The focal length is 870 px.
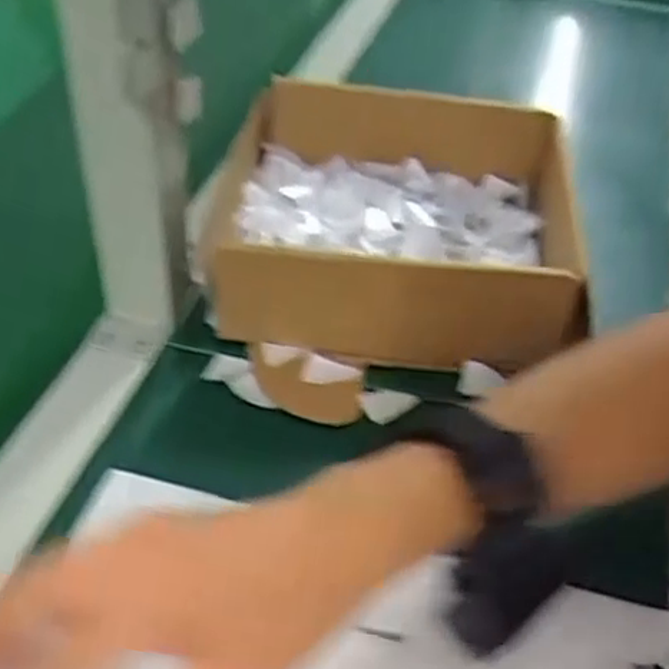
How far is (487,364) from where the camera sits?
0.498 metres

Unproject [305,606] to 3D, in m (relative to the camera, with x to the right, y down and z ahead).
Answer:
(-0.010, 0.096, 0.295)

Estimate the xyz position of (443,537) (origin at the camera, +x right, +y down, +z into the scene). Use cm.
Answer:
(4.1, 7.7, 31.8)

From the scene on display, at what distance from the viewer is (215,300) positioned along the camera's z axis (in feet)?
1.637

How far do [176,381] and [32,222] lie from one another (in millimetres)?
234

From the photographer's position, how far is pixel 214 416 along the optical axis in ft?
1.536

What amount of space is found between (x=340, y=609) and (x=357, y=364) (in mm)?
226

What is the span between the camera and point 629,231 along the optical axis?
0.645 meters

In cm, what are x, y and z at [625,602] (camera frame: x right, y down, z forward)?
(13.4, 12.3, 38.3)

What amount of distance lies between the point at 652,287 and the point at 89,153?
0.401m

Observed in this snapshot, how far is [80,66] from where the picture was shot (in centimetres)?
43.3

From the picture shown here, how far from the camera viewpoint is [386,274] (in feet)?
1.548

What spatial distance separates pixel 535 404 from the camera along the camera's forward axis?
0.355 metres

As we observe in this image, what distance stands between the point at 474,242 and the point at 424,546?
309 mm

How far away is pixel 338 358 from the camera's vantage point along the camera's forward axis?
51.3 centimetres

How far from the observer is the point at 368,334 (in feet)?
1.642
